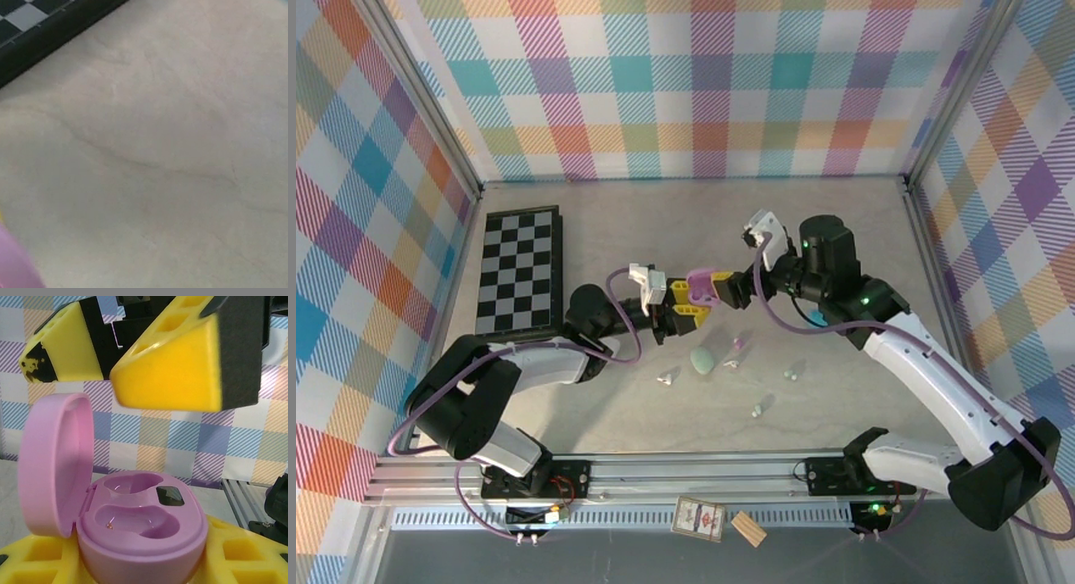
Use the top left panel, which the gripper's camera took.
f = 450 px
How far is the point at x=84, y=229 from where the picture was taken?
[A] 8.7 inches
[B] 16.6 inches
[B] 16.6 inches
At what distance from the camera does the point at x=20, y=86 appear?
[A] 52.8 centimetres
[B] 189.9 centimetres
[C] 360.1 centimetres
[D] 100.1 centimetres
[A] 52.8 centimetres
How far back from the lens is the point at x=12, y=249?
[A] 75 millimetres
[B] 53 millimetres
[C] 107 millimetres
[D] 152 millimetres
[C] 107 millimetres
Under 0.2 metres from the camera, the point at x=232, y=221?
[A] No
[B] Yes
[A] No
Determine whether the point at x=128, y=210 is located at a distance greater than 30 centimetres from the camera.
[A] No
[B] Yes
[B] Yes
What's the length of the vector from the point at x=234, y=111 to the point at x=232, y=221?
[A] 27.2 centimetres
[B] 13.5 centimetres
[B] 13.5 centimetres
